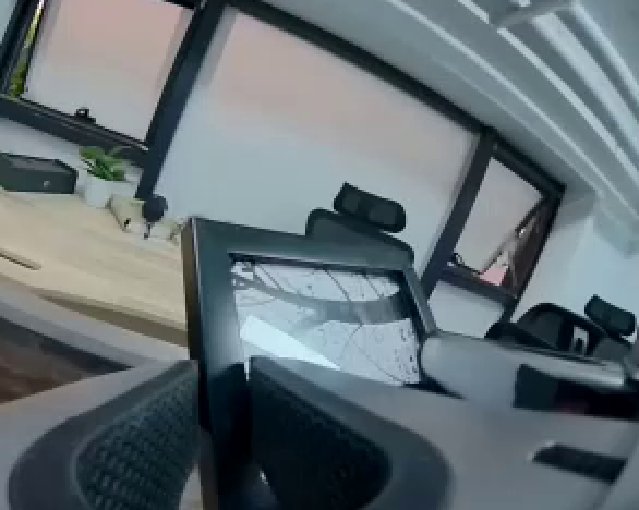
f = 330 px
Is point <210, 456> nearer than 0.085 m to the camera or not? No
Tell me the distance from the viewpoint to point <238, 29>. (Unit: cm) Around 128.8 cm
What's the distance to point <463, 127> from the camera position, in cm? Around 187.1 cm
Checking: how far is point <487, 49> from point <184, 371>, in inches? Around 69.9 in
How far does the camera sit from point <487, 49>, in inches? Around 52.7 in
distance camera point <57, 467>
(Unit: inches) Around 1.8 in
